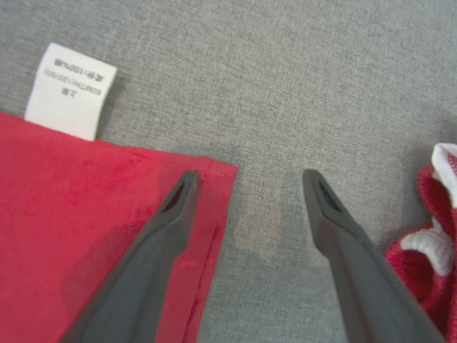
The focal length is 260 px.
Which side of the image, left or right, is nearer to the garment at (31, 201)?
Left
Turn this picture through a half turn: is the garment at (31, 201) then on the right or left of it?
Right
